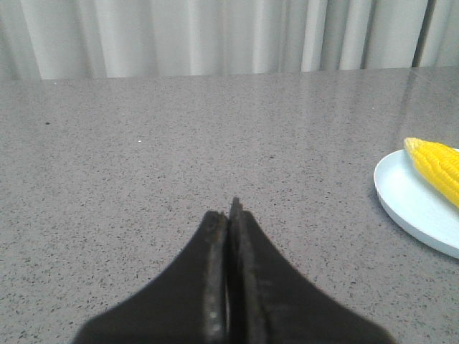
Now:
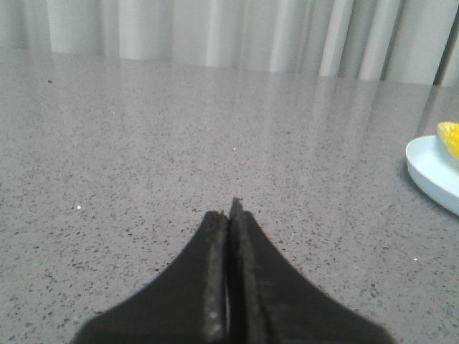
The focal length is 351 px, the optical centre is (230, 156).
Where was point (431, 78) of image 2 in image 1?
[409, 61]
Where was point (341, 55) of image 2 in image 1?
[321, 49]
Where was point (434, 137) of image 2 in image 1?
[401, 151]
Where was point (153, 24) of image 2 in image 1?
[135, 42]
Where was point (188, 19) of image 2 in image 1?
[168, 33]
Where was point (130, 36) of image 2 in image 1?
[115, 57]
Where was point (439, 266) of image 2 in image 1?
[396, 297]
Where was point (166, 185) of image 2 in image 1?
[167, 239]
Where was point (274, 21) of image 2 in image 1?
[251, 25]
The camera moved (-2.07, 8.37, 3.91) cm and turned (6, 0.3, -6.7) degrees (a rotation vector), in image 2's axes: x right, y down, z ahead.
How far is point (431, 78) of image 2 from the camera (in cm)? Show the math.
Match in image 1: (409, 61)
Lens distortion: small
Without the rotation = (409, 61) rotated by (-6, -0.3, 6.7) degrees = (411, 120)
Shift in y = 120 - 78 = 42 px
Pixels from centre = 120 - 156 = -36 px
Depth = (focal length * move down - pixels from centre * move ahead) / shift = (351 * 8.37 - (-36) * 3.91) / 42 = (2937.87 - (-140.76)) / 42 = 3078.63 / 42 = 73.3 cm
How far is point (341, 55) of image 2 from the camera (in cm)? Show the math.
Match in image 1: (321, 49)
Lens distortion: small
Without the rotation = (321, 49) rotated by (-6, -0.3, 6.7) degrees = (326, 99)
Shift in y = 99 - 55 = 44 px
Pixels from centre = 99 - 156 = -57 px
Depth = (focal length * move down - pixels from centre * move ahead) / shift = (351 * 8.37 - (-57) * 3.91) / 44 = (2937.87 - (-222.87)) / 44 = 3160.74 / 44 = 71.8 cm
